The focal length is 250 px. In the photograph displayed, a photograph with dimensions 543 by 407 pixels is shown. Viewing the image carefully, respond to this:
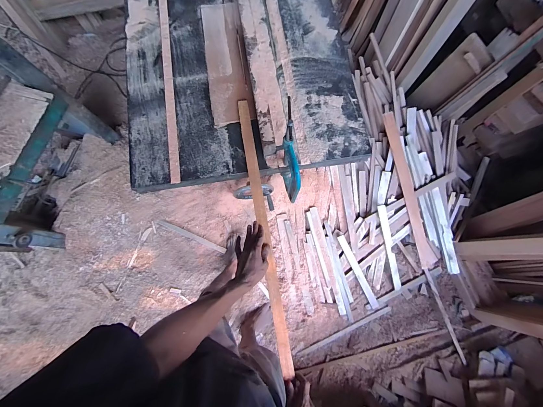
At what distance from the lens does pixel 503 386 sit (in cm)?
114.2

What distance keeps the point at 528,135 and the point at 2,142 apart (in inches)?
91.79

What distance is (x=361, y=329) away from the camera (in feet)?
4.311

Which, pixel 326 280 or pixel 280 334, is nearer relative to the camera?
pixel 280 334

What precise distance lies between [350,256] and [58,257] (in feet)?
5.203

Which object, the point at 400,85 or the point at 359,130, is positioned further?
the point at 400,85

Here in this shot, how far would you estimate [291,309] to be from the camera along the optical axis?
1313 millimetres

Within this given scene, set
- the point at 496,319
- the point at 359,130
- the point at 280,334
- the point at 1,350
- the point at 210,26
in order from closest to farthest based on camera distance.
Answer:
the point at 280,334, the point at 359,130, the point at 210,26, the point at 496,319, the point at 1,350

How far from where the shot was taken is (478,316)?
4.388 ft

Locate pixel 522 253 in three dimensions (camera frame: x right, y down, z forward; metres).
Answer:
(1.184, 0.235, 1.156)

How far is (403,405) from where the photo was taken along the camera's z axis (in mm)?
1184

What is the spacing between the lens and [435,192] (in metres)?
1.280

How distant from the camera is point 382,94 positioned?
133.2 centimetres

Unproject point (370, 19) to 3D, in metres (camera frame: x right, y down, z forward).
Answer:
(0.586, -1.093, 1.458)

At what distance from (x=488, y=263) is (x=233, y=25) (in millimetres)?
1671

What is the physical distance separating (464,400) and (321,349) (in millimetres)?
654

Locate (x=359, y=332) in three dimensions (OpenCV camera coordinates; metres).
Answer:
(0.470, 0.690, 1.311)

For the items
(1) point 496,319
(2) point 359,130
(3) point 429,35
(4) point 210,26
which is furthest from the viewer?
(1) point 496,319

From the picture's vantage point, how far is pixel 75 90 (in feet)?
5.360

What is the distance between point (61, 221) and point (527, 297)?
2589 millimetres

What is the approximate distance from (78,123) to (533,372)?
2.517 metres

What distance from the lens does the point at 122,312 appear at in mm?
1266

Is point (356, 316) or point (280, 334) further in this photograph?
point (356, 316)
